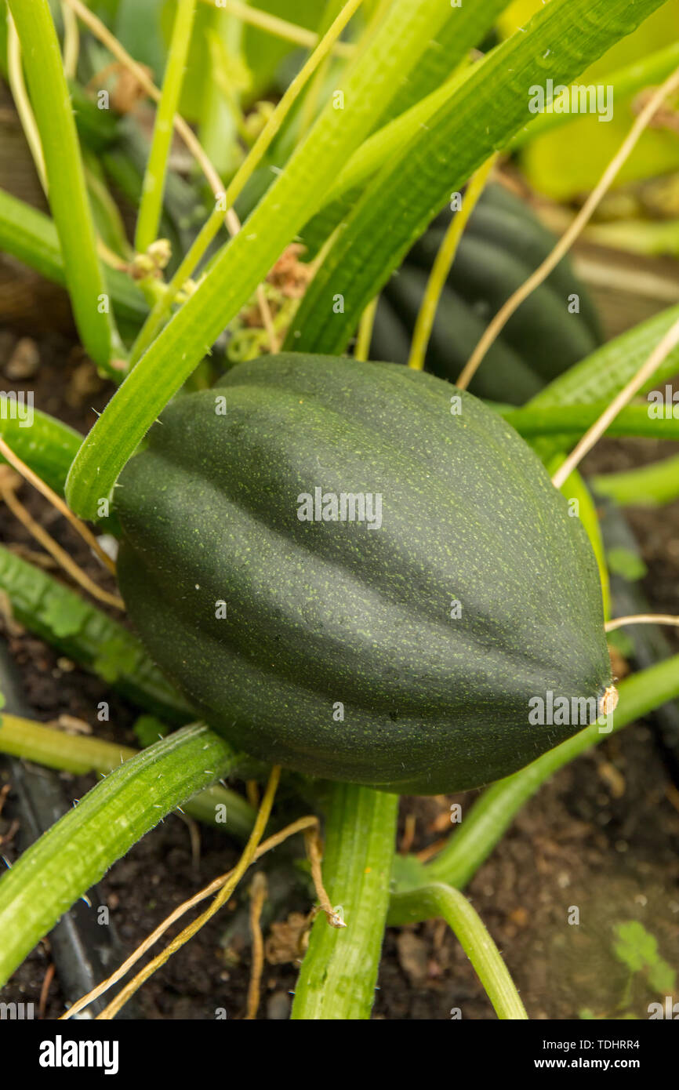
Could you tell me how far apart the dark green squash seen at [355, 586] and pixel [121, 815] really are? [cm]
Answer: The distance separating the dark green squash seen at [355, 586] and pixel [121, 815] is roughly 8.7 centimetres.
What's the z-distance of the dark green squash seen at [355, 586] from the camera? [cm]
Answer: In this image, the depth of the dark green squash seen at [355, 586] is roughly 39.9 centimetres.
depth from camera for pixel [408, 671]
[cm]
Answer: The range from the camera to pixel [408, 671] is 39.2 centimetres.
Camera distance of pixel [121, 815]? [cm]
Answer: In this image, the depth of pixel [121, 815] is roughly 40.1 centimetres.
How far does pixel [572, 598] lie from the point of view of this shot? [cm]
Answer: The camera sees pixel [572, 598] at a depth of 40.1 centimetres.
Is pixel [247, 257] out past 64 centimetres from the camera? Yes or no?
Answer: no
